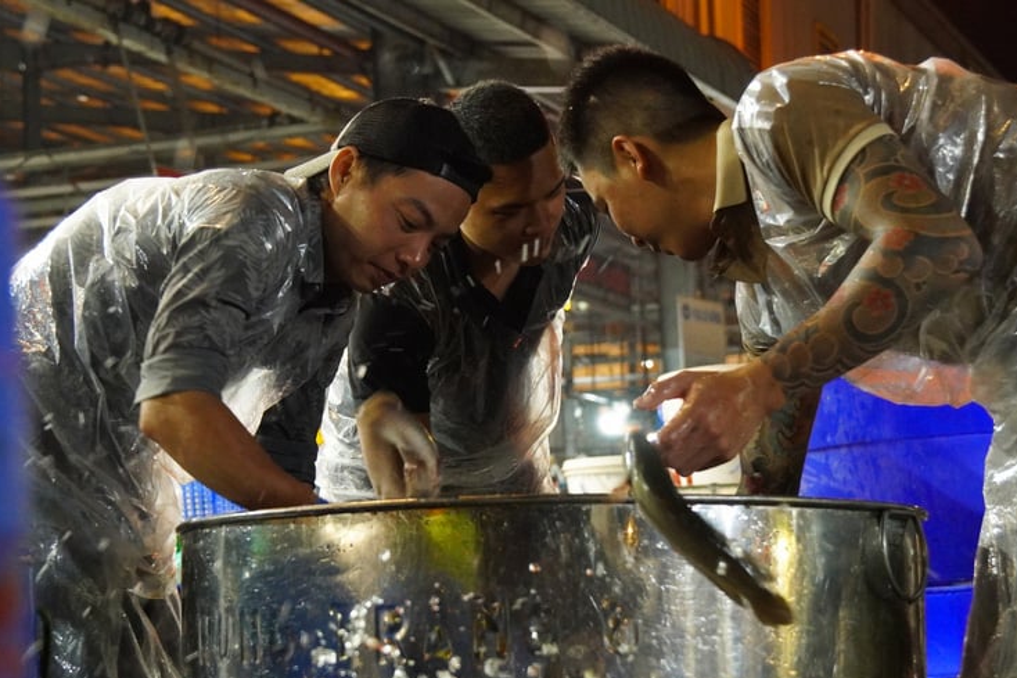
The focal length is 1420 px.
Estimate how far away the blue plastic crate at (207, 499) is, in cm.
480.9
